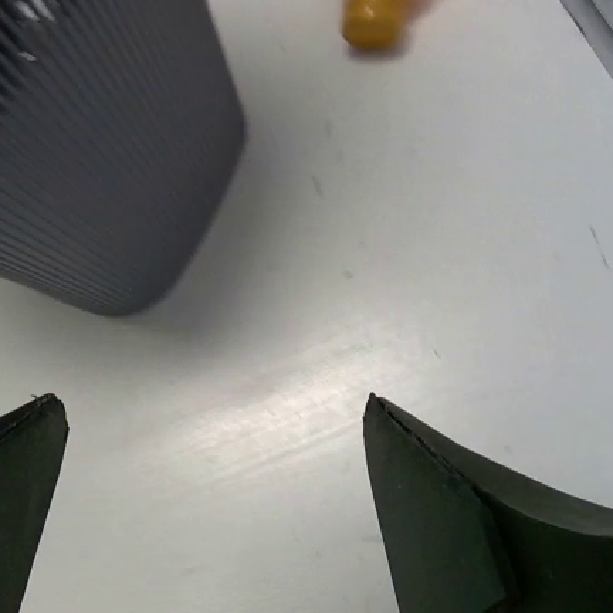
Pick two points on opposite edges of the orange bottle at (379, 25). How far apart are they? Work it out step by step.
Actual span ≈ 4.0 cm
Edge pixels: (344, 25), (405, 25)
Apparent span = 405 - 344 = 61 px
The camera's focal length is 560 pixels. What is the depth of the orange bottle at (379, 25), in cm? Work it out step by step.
Distance = focal length * actual span / apparent span = 560 * 4.0 / 61 = 36.7 cm
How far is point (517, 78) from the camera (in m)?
0.351
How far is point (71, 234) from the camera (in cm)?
28.1
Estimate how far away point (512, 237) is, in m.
0.329
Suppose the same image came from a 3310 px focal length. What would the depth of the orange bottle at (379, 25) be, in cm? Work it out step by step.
Distance = focal length * actual span / apparent span = 3310 * 4.0 / 61 = 217.0 cm
